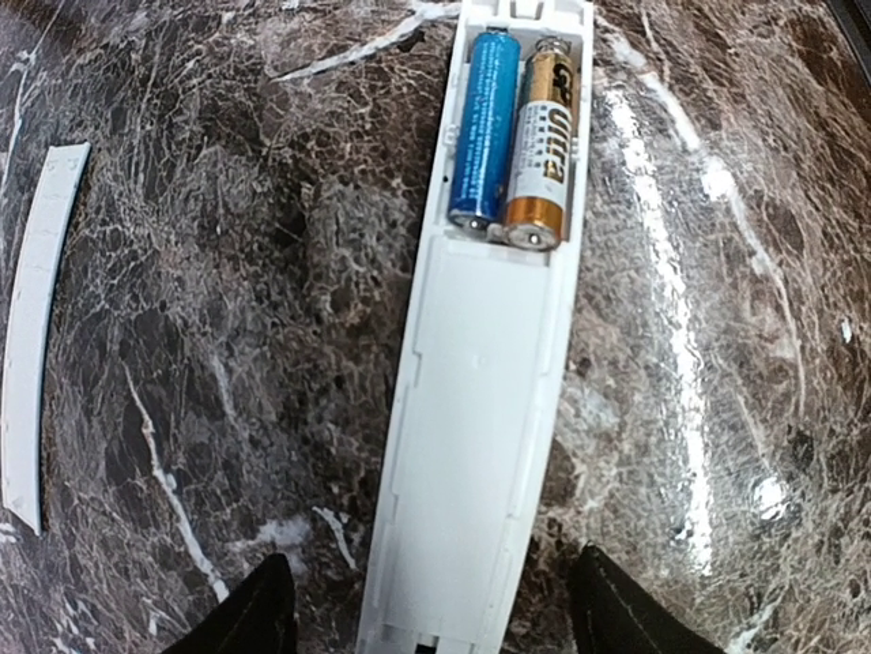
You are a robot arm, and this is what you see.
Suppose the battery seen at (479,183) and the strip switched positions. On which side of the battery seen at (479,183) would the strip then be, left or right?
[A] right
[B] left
A
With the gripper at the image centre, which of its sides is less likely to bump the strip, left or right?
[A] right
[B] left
A
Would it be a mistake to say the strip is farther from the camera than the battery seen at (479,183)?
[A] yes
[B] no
B
